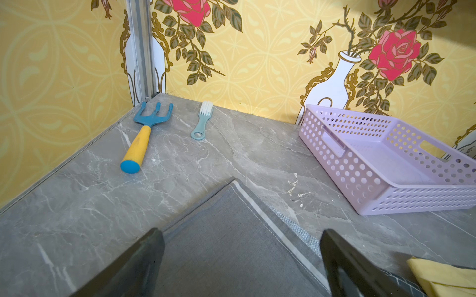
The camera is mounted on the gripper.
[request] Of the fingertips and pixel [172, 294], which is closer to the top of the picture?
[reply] the fingertips
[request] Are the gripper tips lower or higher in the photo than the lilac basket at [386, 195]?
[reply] lower
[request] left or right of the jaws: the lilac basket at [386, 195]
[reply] right
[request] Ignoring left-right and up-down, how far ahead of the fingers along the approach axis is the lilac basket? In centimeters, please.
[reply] 12.5
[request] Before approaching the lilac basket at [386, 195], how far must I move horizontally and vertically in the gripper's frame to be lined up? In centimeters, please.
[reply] right by 21.9, down by 8.7
